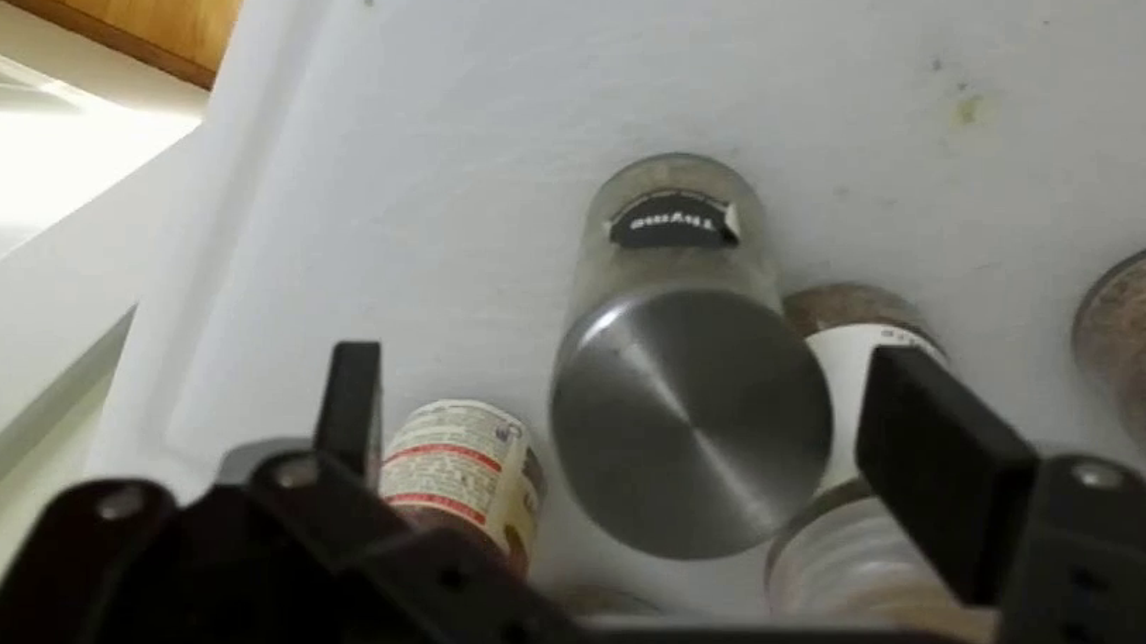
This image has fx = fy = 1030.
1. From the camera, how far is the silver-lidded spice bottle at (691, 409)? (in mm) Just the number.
161
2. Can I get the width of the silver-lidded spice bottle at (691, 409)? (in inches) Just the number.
1.5
